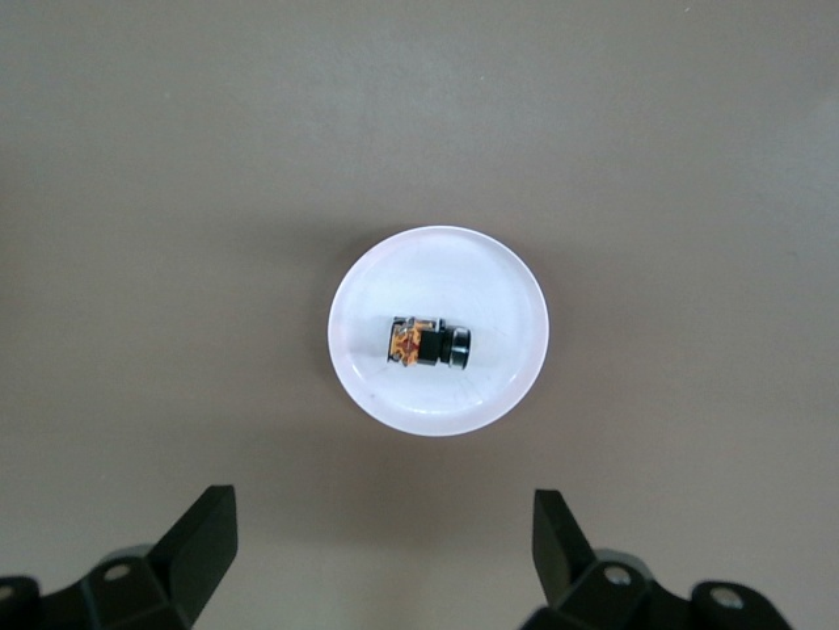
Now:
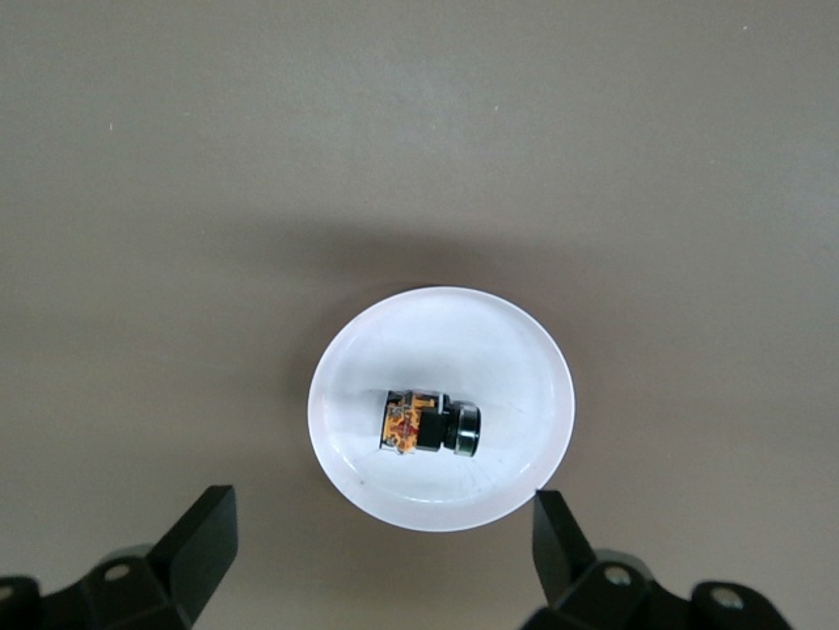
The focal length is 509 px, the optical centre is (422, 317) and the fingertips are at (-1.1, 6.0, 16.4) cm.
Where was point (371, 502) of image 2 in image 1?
[381, 411]
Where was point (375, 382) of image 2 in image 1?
[383, 310]
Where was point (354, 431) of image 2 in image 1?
[366, 351]
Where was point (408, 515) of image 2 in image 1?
[411, 423]
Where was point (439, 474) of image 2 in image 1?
[437, 389]
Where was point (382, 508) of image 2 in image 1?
[390, 417]
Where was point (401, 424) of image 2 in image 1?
[405, 341]
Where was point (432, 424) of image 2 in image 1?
[430, 341]
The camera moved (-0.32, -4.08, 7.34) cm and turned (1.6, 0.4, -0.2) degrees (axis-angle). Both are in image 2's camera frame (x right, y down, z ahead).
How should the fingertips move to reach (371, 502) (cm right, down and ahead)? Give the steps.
Match in image 1: (381, 411)
Lens distortion: small
With the camera's turn undone = (381, 411) rotated by (-1.6, -0.4, 0.2) degrees = (377, 426)
Disparity in y = 426 - 502 = -76 px
Pixels from centre = 426 - 317 = 109 px
Depth = (focal length · move down - pixels from centre · move ahead) / disparity = (509 · (-4.08) - 109 · 7.34) / (-76) = (-2076.72 - 800.06) / (-76) = -2876.78 / (-76) = 37.9 cm
Right of the camera = (x - centre x) · depth / focal length = (371 - 422) · 37.9 / 509 = -3.8 cm
Down from the camera = (y - centre y) · depth / focal length = (502 - 317) · 37.9 / 509 = 13.8 cm
Offset = (right, down, depth) - fingertips = (-3.8, 13.8, 37.9) - (-1.1, 6.0, 16.4) = (-2.7, 7.8, 21.5) cm
Between the fingers? no
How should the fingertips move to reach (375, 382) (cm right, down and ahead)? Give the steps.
Match in image 1: (383, 310)
Lens distortion: small
With the camera's turn undone = (383, 310) rotated by (-1.6, -0.4, 0.2) degrees = (379, 324)
Disparity in y = 324 - 382 = -58 px
Pixels from centre = 324 - 317 = 7 px
Depth = (focal length · move down - pixels from centre · move ahead) / disparity = (509 · (-4.08) - 7 · 7.34) / (-58) = (-2076.72 - 51.38) / (-58) = -2128.1 / (-58) = 36.7 cm
Right of the camera = (x - centre x) · depth / focal length = (375 - 422) · 36.7 / 509 = -3.4 cm
Down from the camera = (y - centre y) · depth / focal length = (382 - 317) · 36.7 / 509 = 4.7 cm
Offset = (right, down, depth) - fingertips = (-3.4, 4.7, 36.7) - (-1.1, 6.0, 16.4) = (-2.3, -1.3, 20.3) cm
Between the fingers? no
